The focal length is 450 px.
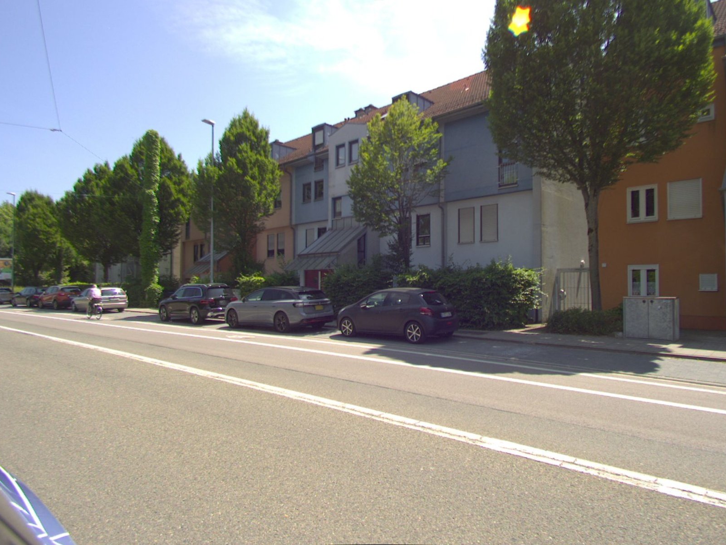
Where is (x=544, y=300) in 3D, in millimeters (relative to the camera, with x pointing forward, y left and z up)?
(16993, -6916, -1041)

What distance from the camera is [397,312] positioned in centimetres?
1257

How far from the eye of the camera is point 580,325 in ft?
41.5

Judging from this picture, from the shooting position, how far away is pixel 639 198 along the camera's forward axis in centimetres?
1915

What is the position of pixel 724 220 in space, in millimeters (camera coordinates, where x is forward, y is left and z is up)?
(12500, -10330, 1431)

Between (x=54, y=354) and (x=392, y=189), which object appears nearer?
(x=54, y=354)

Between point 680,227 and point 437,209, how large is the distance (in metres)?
9.48

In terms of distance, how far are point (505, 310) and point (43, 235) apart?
4268cm

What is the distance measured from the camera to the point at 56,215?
43.3 m

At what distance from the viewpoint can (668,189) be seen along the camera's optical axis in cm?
1491

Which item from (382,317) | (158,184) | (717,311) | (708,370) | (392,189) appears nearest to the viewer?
(708,370)

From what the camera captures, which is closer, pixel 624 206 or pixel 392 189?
pixel 624 206

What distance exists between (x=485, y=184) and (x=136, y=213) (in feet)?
79.2

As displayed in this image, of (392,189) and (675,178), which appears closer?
(675,178)

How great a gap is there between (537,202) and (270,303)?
10640 millimetres

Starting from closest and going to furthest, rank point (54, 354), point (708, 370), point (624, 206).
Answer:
point (708, 370) → point (54, 354) → point (624, 206)

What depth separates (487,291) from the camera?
46.8 feet

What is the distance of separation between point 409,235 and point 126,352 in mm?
11416

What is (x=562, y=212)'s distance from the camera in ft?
61.2

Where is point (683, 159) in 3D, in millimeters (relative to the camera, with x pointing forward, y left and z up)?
(14568, -10636, 3642)

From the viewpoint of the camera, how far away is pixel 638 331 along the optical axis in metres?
11.6

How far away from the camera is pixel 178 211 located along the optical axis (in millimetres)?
32748

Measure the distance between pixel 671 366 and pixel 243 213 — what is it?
2153cm
